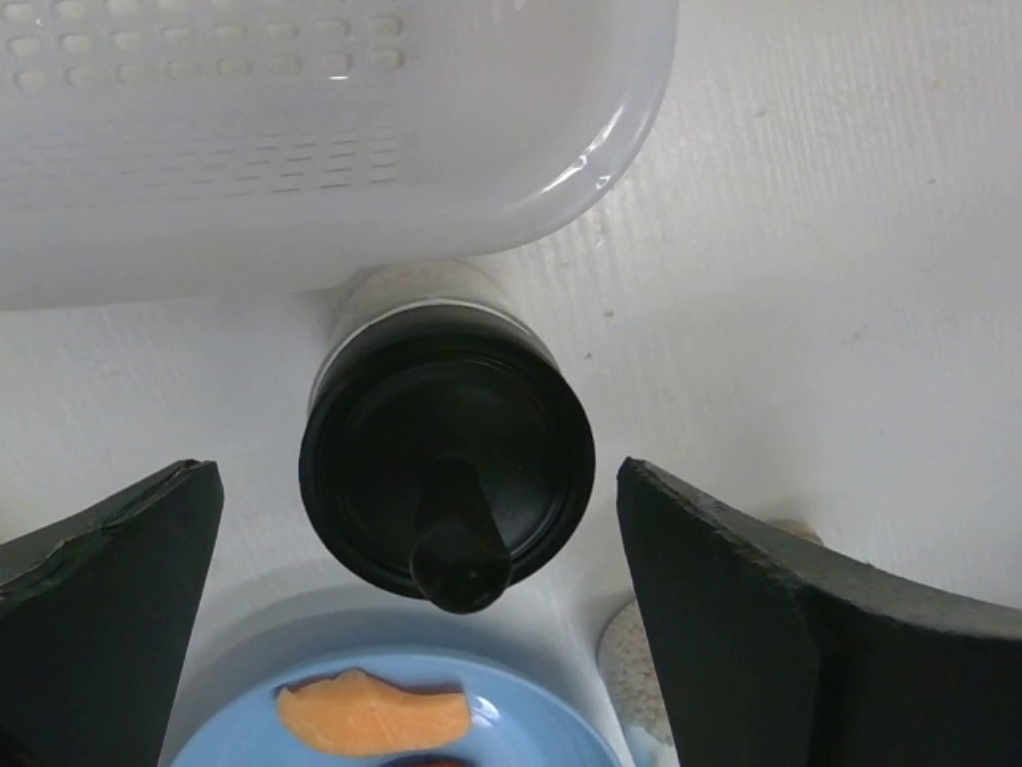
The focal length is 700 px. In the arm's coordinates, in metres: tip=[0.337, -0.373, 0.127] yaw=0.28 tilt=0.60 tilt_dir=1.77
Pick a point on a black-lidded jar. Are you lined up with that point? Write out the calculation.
Black-lidded jar: pixel (449, 462)
Spot straight below the gripper: (415, 477)
Gap right in the picture ≈ 0.006 m
Gap up in the picture ≈ 0.008 m
Picture right, in the arm's axes = (cos(yaw), sin(yaw)) = (cos(0.28), sin(0.28)) = (0.961, 0.276)
Picture up, in the arm's axes = (-sin(yaw), cos(yaw)) = (-0.276, 0.961)
Move = gap right × picture right + gap up × picture up = 0.006 × (0.961, 0.276) + 0.008 × (-0.276, 0.961) = (0.004, 0.009) m
Goal = tip + move = (0.337, -0.373) + (0.004, 0.009) = (0.341, -0.364) m
Distance to move = √(0.004² + 0.009²) = 0.010 m
Lined up (within 0.02 m)? 0.010 < 0.02, so yes
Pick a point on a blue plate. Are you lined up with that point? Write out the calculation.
Blue plate: pixel (529, 734)
Spot straight below the gripper: (415, 477)
Gap right in the picture ≈ 0.052 m
Gap up in the picture ≈ -0.161 m
Picture right, in the arm's axes = (cos(yaw), sin(yaw)) = (cos(0.28), sin(0.28)) = (0.961, 0.276)
Picture up, in the arm's axes = (-sin(yaw), cos(yaw)) = (-0.276, 0.961)
Move = gap right × picture right + gap up × picture up = 0.052 × (0.961, 0.276) + (-0.161) × (-0.276, 0.961) = (0.094, -0.140) m
Goal = tip + move = (0.337, -0.373) + (0.094, -0.140) = (0.431, -0.513) m
Distance to move = √(0.094² + (-0.140)²) = 0.169 m
Lined up (within 0.02 m)? 0.169 ≥ 0.02, so no
